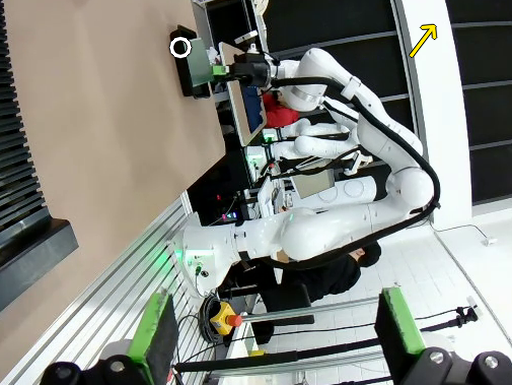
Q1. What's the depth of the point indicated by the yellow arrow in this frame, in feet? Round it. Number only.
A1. 13

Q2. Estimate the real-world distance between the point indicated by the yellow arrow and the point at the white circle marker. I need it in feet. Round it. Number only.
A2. 14

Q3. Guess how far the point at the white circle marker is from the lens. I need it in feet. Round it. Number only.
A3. 3

